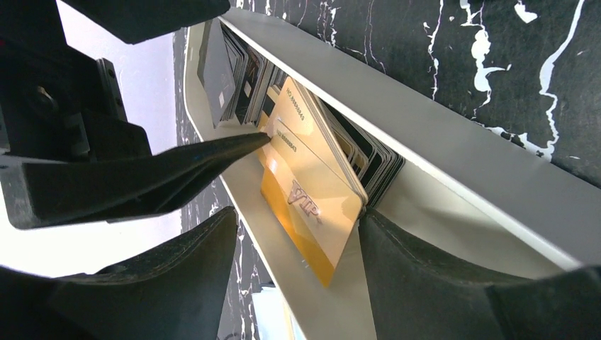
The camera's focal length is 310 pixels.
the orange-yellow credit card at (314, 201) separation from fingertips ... 16 millimetres.
